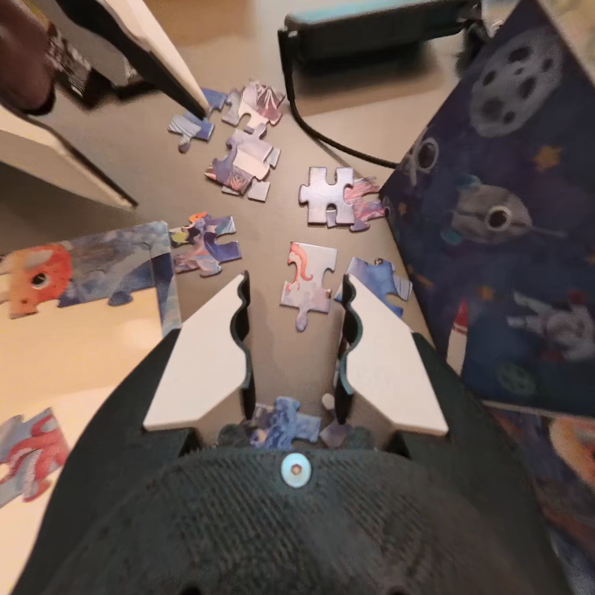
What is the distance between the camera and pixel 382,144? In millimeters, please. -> 199 millimeters
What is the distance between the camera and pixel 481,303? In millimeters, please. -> 128 millimeters
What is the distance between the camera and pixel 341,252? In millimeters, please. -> 181 millimeters
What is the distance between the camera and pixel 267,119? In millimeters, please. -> 201 millimeters
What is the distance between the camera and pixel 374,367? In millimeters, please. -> 77 millimeters
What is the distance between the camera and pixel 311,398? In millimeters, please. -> 159 millimeters
